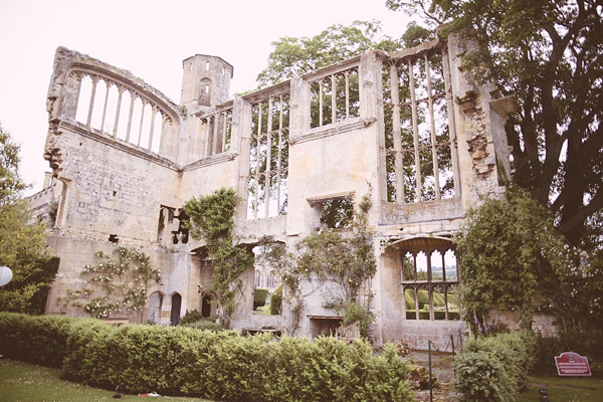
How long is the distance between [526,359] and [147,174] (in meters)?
17.4

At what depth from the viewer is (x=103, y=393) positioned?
7.96 m

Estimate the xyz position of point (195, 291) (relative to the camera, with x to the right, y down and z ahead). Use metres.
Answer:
(-5.27, 4.52, 19.30)

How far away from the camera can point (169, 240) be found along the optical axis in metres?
20.9

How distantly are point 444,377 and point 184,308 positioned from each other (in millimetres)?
13752

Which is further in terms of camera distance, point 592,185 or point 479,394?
point 592,185

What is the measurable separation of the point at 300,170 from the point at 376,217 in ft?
13.9

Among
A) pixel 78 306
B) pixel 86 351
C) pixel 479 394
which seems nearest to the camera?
pixel 479 394

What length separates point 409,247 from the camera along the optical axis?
586 inches

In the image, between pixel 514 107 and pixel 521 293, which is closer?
pixel 521 293

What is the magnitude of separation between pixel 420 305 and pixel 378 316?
42.9ft

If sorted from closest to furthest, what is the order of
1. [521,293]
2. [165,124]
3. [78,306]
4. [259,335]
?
[259,335], [521,293], [78,306], [165,124]

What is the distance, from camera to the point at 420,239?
14.0 metres

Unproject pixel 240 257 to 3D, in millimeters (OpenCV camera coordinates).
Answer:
(-2760, 2577, 17609)

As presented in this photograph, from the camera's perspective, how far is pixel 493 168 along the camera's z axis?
12844mm

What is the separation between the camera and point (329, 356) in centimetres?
636

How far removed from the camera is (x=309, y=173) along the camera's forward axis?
1675 centimetres

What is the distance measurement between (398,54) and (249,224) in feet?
32.3

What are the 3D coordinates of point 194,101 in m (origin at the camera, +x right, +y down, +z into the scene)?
(-6.13, -5.73, 22.22)

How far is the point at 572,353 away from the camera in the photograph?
30.1 feet

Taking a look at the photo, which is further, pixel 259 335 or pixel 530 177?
pixel 530 177

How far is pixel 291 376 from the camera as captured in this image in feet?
21.5

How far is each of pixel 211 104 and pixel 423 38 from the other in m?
11.9
